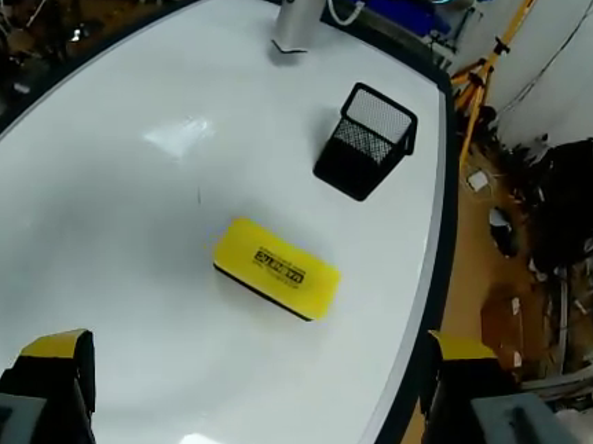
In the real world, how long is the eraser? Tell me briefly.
The estimated length of the eraser is 111 millimeters.
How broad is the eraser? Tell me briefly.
From the image, the width of the eraser is estimated at 51 millimeters.
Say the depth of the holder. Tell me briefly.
The range from the camera to the holder is 258 millimeters.
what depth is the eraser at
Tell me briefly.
Looking through the camera, the eraser is about 243 millimeters away.
